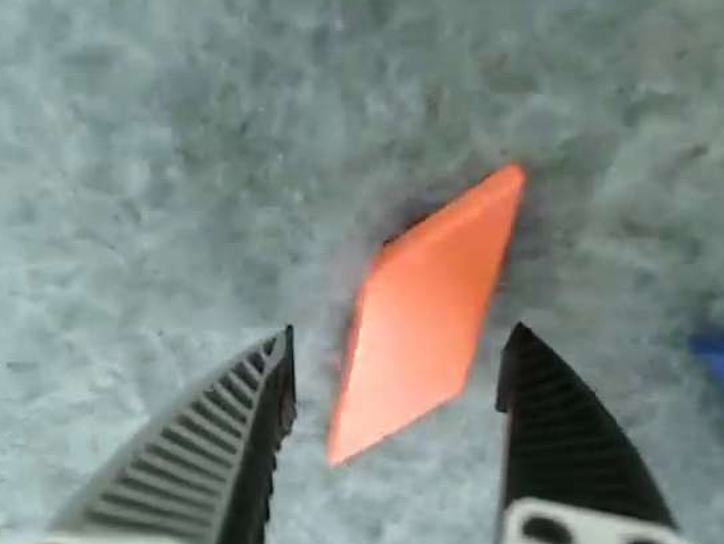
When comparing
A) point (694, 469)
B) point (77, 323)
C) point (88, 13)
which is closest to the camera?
point (88, 13)

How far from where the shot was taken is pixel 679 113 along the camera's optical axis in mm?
110

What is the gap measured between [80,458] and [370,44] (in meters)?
0.111

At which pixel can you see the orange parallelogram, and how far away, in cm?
(428,303), 11.3 cm

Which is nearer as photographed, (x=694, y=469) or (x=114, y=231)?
(x=114, y=231)

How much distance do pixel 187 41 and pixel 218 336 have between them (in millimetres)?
58

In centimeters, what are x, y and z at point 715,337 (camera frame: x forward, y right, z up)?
(13.0, 7.6, -1.4)

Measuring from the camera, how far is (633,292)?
125 mm

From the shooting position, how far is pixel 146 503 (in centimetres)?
8.1

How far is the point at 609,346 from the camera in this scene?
0.428 feet

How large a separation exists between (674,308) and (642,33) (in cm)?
5.6

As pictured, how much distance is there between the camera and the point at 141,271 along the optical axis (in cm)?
12.0

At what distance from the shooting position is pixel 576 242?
0.394ft

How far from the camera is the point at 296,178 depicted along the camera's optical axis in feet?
0.373

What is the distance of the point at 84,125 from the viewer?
0.358ft

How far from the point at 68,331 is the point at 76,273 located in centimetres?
1.3

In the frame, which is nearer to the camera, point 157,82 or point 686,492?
point 157,82

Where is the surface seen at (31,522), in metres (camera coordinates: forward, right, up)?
(0.147, -0.081, -0.061)
